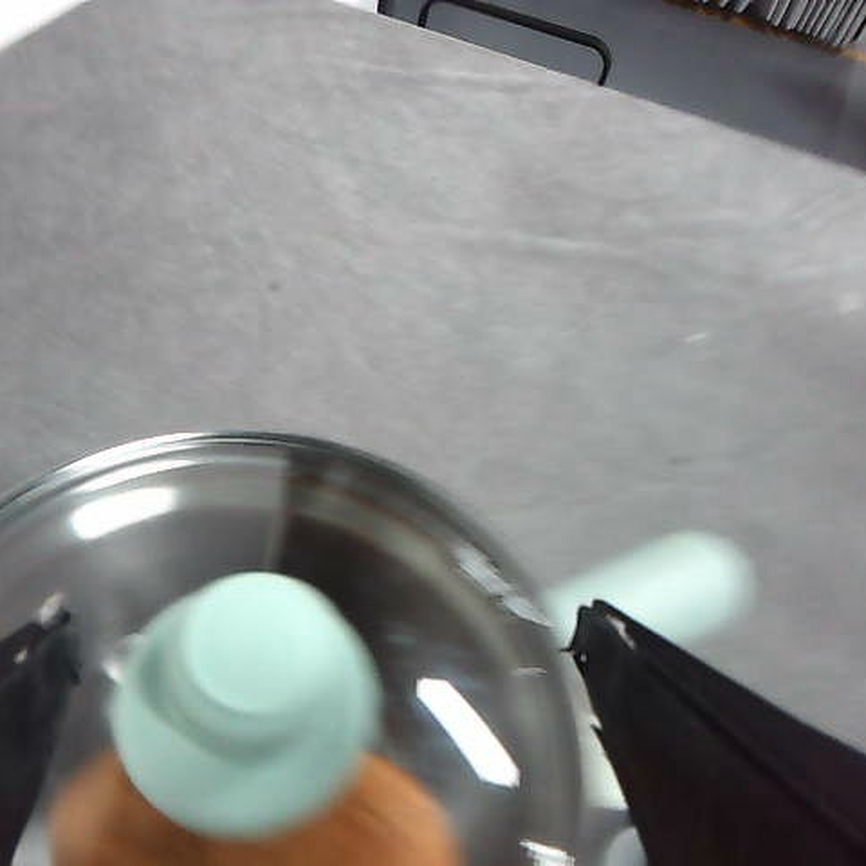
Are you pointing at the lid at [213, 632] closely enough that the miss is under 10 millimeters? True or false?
false
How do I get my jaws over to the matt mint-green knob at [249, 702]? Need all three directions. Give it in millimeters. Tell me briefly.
I'd say 14 millimeters left, 19 millimeters down and 7 millimeters forward.
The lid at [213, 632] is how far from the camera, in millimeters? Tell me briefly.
About 139 millimeters from the camera.
